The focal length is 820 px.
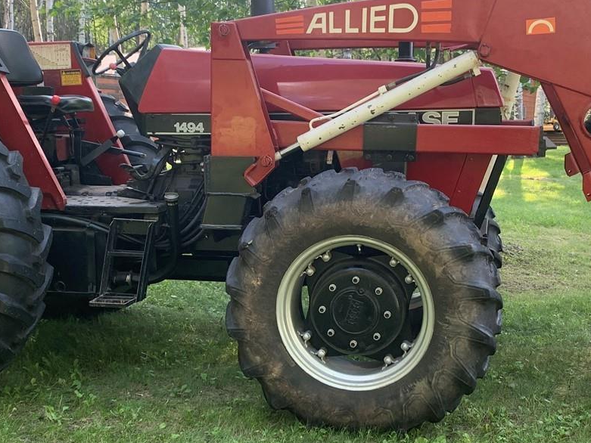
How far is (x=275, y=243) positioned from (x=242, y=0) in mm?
5459

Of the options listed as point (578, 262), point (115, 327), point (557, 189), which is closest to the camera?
point (115, 327)

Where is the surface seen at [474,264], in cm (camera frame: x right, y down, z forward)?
(73, 18, 335)

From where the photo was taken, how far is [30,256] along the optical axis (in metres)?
3.61

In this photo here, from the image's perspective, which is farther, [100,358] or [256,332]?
[100,358]

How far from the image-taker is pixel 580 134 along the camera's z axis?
3594 mm

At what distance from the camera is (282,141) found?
155 inches

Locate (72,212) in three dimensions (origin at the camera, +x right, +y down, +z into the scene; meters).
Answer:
(-1.16, -0.05, 4.22)

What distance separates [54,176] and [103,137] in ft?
3.47

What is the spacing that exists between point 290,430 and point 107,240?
1.39m

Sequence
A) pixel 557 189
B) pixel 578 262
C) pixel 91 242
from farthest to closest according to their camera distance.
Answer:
pixel 557 189 → pixel 578 262 → pixel 91 242

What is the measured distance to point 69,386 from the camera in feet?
13.3

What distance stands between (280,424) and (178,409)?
0.52 meters

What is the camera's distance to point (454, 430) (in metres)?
3.50

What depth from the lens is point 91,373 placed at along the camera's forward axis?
4322mm

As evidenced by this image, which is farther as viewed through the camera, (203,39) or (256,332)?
(203,39)

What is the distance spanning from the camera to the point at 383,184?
346cm

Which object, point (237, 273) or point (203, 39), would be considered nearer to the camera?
point (237, 273)

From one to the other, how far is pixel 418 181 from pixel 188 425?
158cm

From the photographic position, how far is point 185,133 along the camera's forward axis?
4406 millimetres

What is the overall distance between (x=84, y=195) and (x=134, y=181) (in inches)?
12.6

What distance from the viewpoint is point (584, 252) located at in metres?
8.40

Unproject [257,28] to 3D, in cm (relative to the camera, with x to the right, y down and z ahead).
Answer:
(-18, -90, 390)
